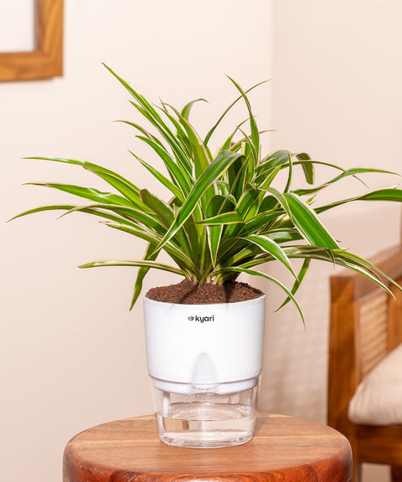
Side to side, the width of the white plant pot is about 4 in.
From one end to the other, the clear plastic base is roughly 4 in.
